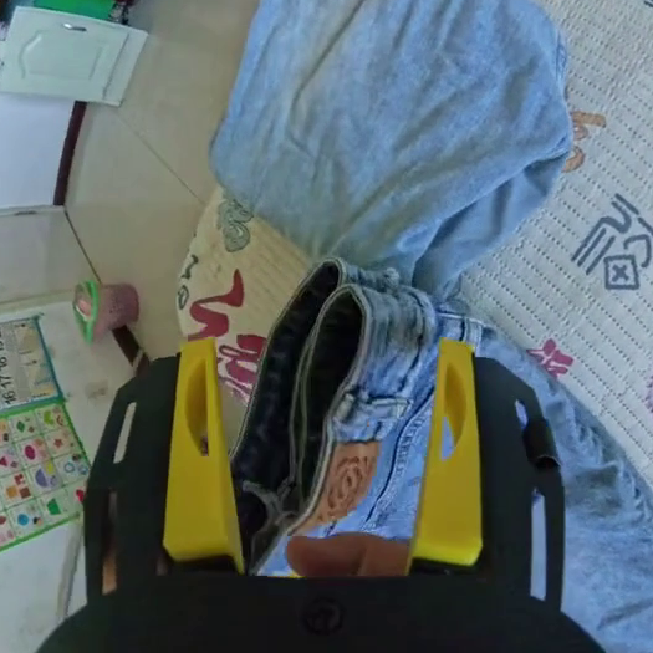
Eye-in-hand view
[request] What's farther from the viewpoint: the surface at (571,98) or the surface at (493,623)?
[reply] The surface at (571,98)
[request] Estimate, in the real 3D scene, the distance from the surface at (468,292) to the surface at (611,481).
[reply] 251 millimeters
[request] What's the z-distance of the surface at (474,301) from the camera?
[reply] 326 millimeters
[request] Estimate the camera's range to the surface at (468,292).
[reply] 329 millimeters
